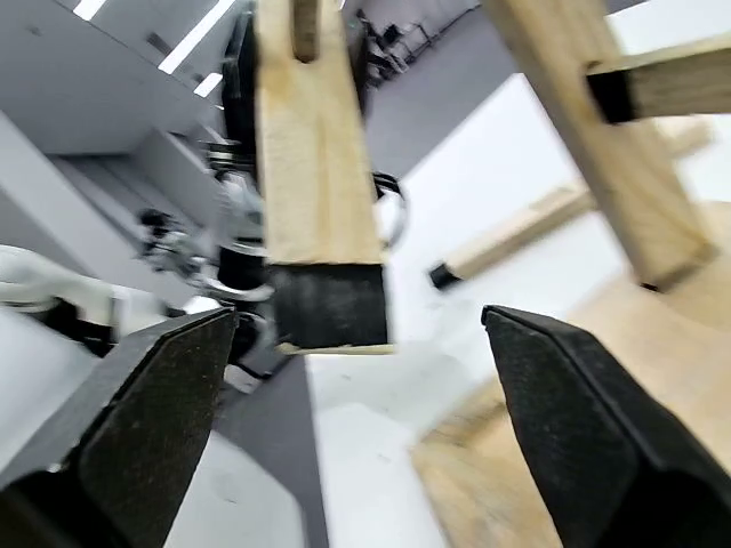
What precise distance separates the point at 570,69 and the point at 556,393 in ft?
0.54

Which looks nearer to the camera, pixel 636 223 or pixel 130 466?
pixel 130 466

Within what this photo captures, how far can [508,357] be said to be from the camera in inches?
3.47

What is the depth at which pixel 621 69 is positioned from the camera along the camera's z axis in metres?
0.14

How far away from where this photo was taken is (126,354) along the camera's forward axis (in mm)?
67

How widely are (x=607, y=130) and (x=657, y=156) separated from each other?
1.24 inches

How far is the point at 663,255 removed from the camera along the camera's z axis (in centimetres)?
18.8

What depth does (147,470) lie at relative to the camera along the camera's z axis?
62 mm

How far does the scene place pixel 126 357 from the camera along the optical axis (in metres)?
0.07

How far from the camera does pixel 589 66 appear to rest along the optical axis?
0.521 ft

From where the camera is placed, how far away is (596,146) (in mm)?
168

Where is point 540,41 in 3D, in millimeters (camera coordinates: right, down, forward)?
(79, -113, 154)

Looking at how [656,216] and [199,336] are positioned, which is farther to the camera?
[656,216]

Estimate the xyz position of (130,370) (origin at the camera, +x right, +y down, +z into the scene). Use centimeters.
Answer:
(-4.2, 1.3, 6.2)

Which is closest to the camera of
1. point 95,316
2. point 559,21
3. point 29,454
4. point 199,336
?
point 29,454

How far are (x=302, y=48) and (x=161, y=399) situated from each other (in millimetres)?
182

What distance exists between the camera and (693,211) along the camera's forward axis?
182 millimetres

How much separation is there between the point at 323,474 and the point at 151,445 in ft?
0.98

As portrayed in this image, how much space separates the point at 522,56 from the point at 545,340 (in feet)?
0.52

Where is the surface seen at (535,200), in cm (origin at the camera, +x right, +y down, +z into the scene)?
(18.9, -10.4, 38.2)

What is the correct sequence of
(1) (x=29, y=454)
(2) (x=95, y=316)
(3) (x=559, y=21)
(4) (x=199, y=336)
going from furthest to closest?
(2) (x=95, y=316) > (3) (x=559, y=21) > (4) (x=199, y=336) > (1) (x=29, y=454)

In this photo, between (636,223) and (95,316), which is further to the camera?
(95,316)

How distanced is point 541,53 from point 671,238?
119 millimetres
